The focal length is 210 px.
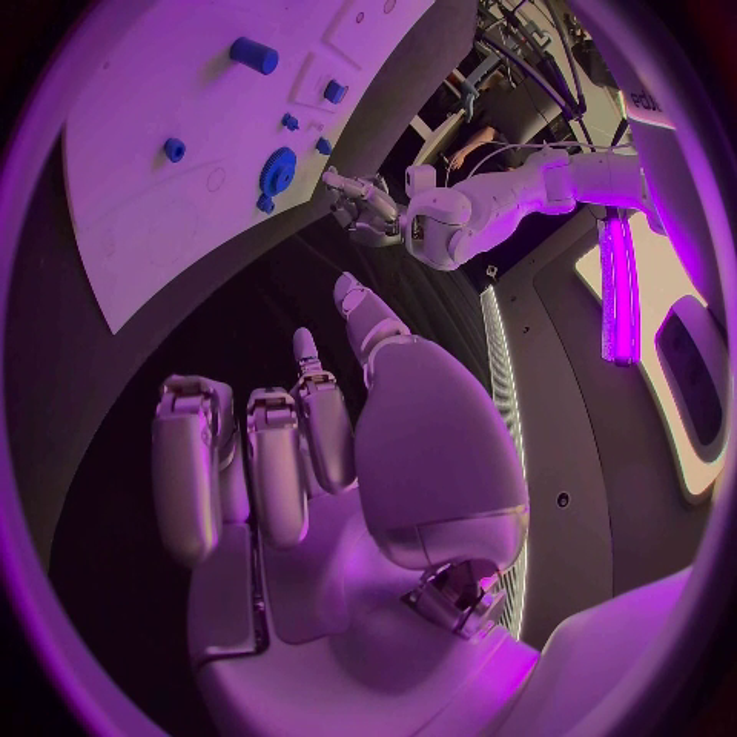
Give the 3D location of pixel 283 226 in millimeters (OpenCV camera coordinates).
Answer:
(-166, -238, 378)

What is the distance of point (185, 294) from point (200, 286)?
0.100 feet

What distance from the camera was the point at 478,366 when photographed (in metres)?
1.745

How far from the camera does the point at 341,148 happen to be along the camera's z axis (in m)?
0.331

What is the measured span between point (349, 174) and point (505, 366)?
6.525 ft

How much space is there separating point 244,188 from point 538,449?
1817mm

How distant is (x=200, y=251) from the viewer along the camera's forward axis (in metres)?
0.192

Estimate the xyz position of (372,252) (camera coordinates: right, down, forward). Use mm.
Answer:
(55, -515, 1084)

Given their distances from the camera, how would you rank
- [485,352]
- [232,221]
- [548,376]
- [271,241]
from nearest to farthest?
1. [232,221]
2. [271,241]
3. [548,376]
4. [485,352]

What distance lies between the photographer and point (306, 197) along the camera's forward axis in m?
0.355

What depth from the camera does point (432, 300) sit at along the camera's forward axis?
4.814ft

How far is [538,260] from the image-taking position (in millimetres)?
2002

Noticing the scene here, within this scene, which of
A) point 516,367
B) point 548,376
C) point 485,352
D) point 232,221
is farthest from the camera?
point 485,352

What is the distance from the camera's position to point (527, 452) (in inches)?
46.70

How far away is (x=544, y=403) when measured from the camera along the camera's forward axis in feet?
4.092

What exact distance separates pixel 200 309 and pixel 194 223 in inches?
5.85

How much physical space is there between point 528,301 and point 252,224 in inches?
103.89

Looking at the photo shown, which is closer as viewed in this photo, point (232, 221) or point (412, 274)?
point (232, 221)

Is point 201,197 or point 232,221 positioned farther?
point 232,221

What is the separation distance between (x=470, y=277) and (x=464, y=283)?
24.3 centimetres

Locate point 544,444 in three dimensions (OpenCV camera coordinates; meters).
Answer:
(1.309, 0.442, 1.106)

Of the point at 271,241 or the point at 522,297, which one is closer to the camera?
the point at 271,241

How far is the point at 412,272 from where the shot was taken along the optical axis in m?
1.392
